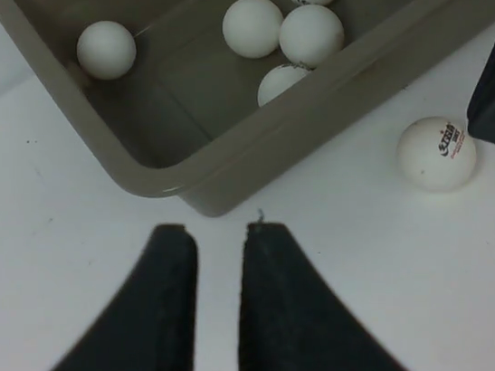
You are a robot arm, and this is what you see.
[request] Measured side to side, is the white table tennis ball located at column 436, row 146 larger than 2.4 centimeters? Return a boolean.
[reply] true
